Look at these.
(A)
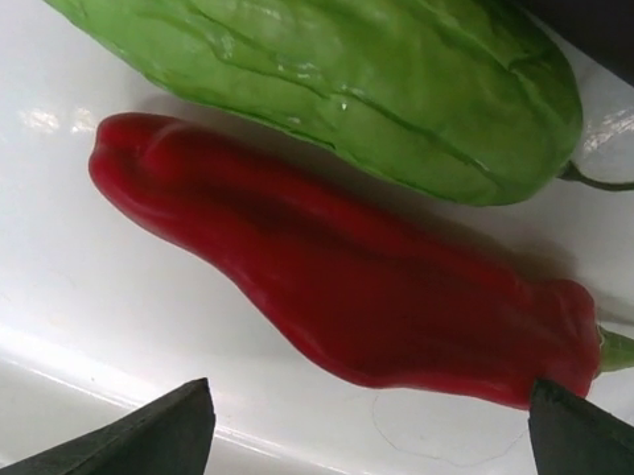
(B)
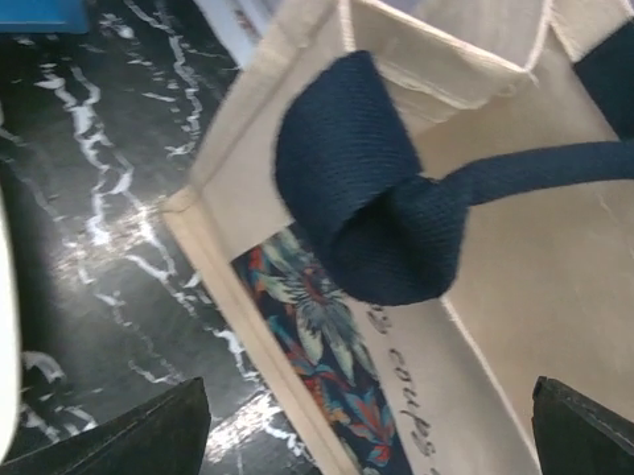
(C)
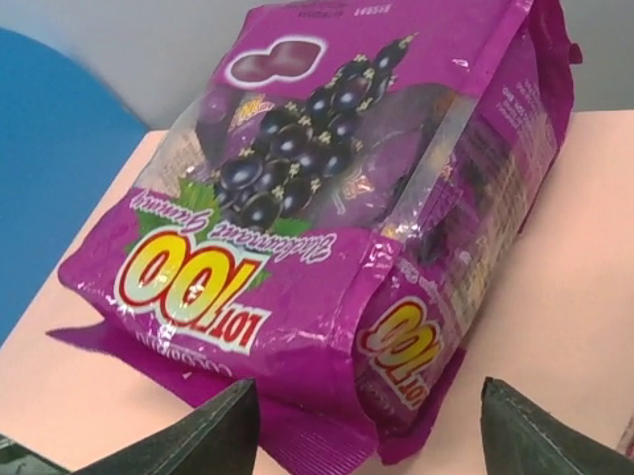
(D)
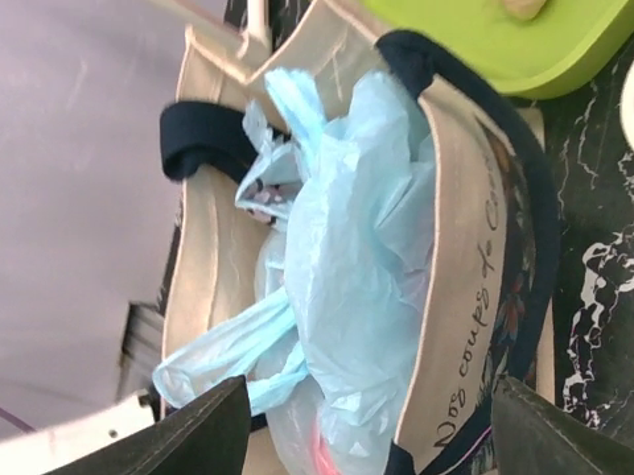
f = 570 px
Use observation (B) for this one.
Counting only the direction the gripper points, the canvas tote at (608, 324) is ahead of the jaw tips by 10.3 cm.
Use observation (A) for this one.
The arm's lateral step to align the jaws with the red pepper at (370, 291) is 0.7 cm to the right.
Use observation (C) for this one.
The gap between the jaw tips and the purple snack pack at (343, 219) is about 4.6 cm.
